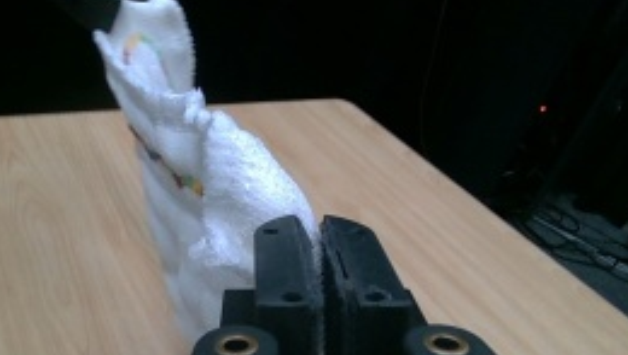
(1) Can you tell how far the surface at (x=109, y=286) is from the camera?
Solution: Maybe 0.37m.
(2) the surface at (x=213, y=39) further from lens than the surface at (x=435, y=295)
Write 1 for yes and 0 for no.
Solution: 1
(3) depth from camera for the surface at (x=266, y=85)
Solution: About 1.37m.
